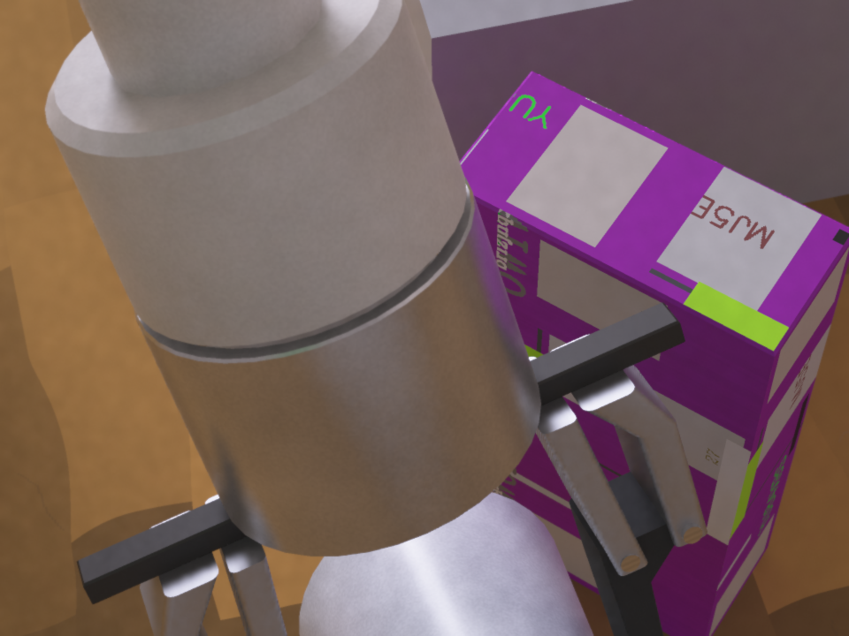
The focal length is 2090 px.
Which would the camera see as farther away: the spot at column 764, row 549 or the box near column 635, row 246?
The spot at column 764, row 549 is more distant.

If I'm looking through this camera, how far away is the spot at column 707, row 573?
Roughly 566 mm from the viewpoint.

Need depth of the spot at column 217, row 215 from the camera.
362 mm.

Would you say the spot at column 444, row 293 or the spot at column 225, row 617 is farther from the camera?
The spot at column 225, row 617 is the more distant one.

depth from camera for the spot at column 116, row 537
It's roughly 630 mm from the lens.

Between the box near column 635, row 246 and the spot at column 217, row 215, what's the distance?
About 147 mm.

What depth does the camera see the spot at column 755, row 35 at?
Around 611 mm.

